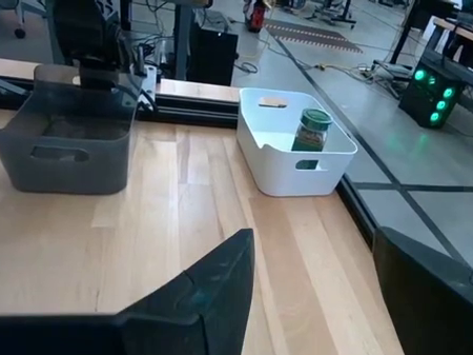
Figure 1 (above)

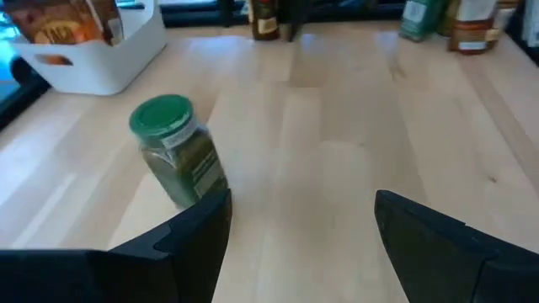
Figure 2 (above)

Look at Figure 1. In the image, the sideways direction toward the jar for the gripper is right.
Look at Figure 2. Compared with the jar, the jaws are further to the right in the image.
